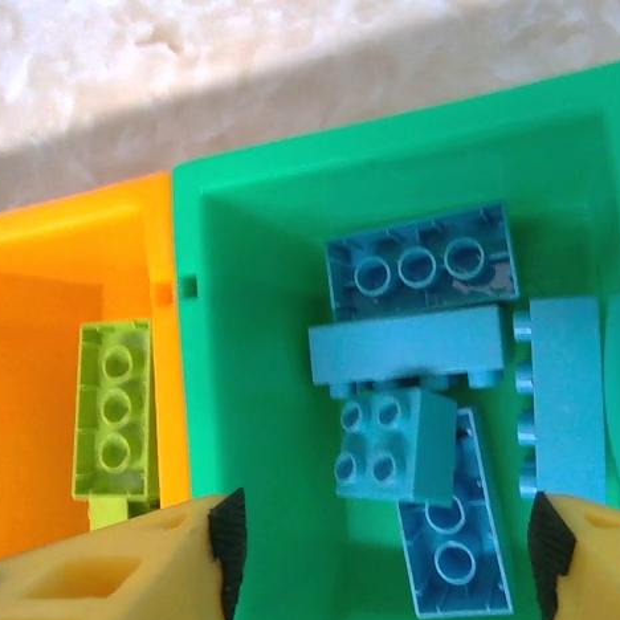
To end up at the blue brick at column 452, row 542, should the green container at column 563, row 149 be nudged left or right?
left

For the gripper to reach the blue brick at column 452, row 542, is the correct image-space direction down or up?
down

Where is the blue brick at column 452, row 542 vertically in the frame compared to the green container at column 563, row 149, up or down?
down

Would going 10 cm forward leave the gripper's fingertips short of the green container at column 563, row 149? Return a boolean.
False

